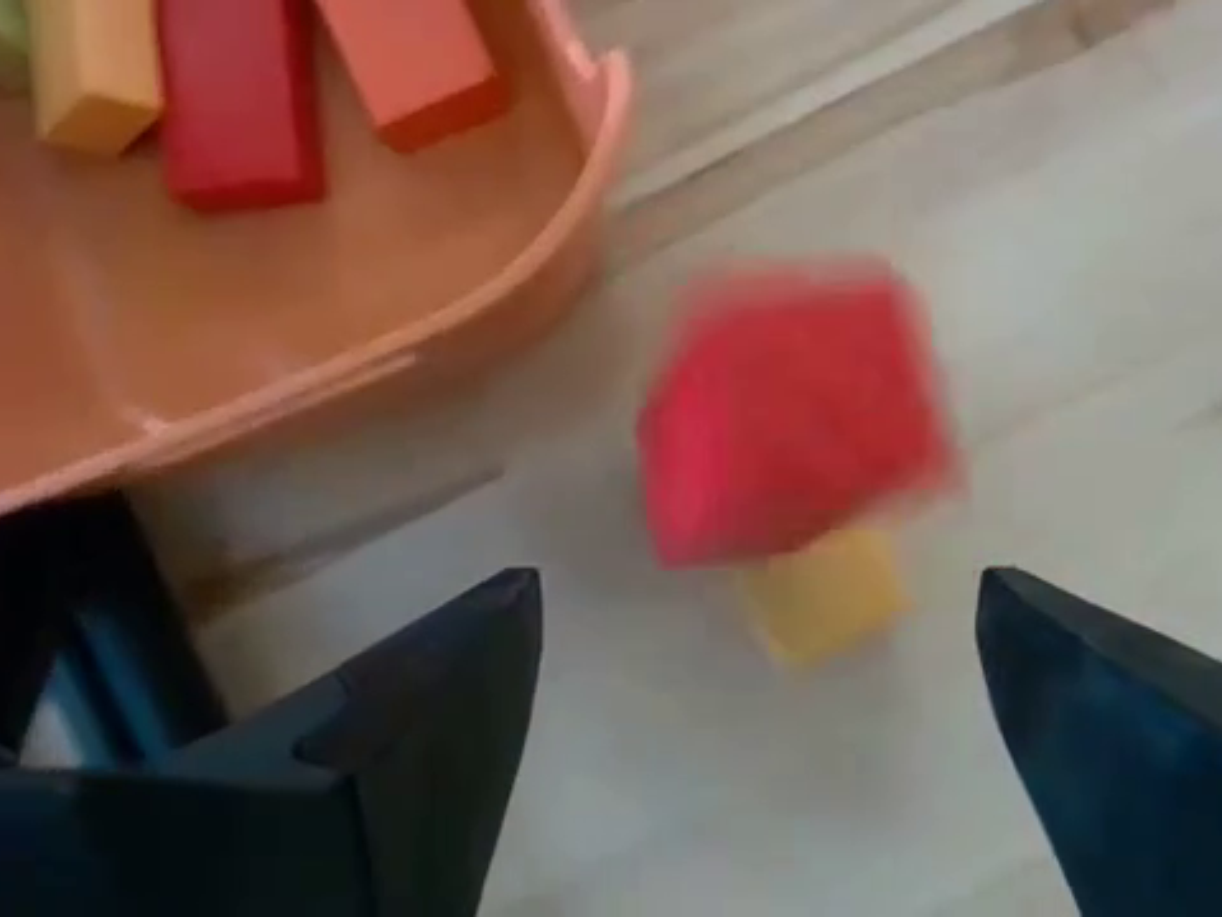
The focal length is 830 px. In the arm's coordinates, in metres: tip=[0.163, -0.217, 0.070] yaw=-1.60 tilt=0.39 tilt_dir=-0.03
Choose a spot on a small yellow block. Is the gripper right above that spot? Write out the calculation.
Small yellow block: at (821, 599)
Where the gripper would land: (737, 560)
Gap right in the image ≈ 0.018 m
Gap up in the image ≈ -0.007 m
Image right, in the arm's axes = (cos(yaw), sin(yaw)) = (cos(-1.60), sin(-1.60)) = (-0.029, -1.000)
Image up, in the arm's axes = (-sin(yaw), cos(yaw)) = (1.000, -0.029)
Move = gap right * image right + gap up * image up = 0.018 * (-0.029, -1.000) + (-0.007) * (1.000, -0.029) = (-0.008, -0.018) m
New position = tip + move = (0.163, -0.217) + (-0.008, -0.018) = (0.155, -0.235) m
Distance to move = sqrt((-0.008)^2 + (-0.018)^2) = 0.01970 m
Lined up (within 0.02 m)? 0.01970 < 0.02, so yes
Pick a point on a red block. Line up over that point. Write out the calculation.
Red block: at (793, 406)
Where the gripper would land: (737, 560)
Gap right in the image ≈ 0.002 m
Gap up in the image ≈ 0.026 m
Image right, in the arm's axes = (cos(yaw), sin(yaw)) = (cos(-1.60), sin(-1.60)) = (-0.029, -1.000)
Image up, in the arm's axes = (-sin(yaw), cos(yaw)) = (1.000, -0.029)
Move = gap right * image right + gap up * image up = 0.002 * (-0.029, -1.000) + 0.026 * (1.000, -0.029) = (0.026, -0.003) m
New position = tip + move = (0.163, -0.217) + (0.026, -0.003) = (0.189, -0.220) m
Distance to move = sqrt(0.026^2 + (-0.003)^2) = 0.026 m
Lined up before moving (within 0.02 m)? 0.026 >= 0.02, so no
